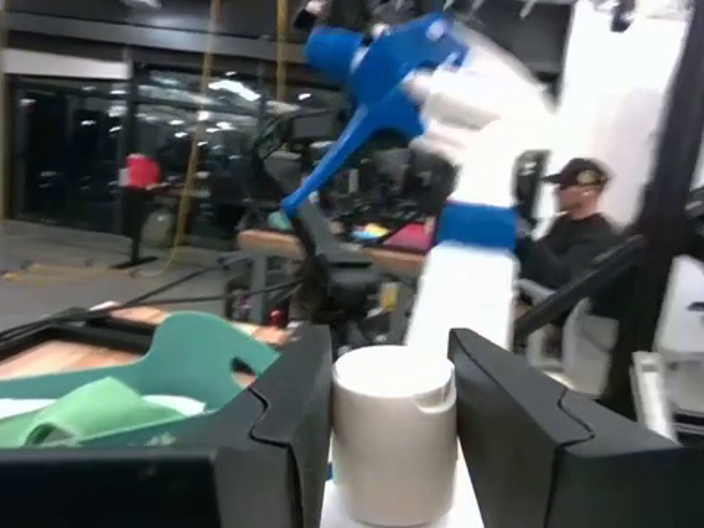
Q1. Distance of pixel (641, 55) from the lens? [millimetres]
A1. 3953 mm

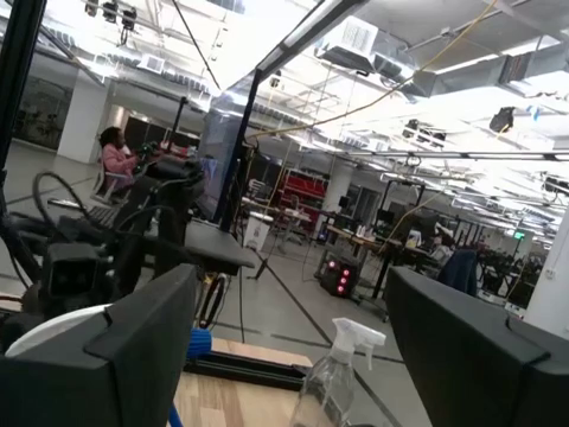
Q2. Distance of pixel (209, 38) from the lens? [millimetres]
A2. 4879 mm

